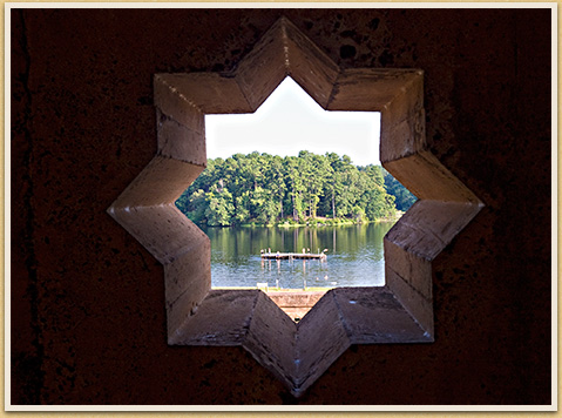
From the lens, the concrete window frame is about 1.99 m away.
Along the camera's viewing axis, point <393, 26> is 1.90 m out.
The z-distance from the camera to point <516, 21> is 1.90 m.
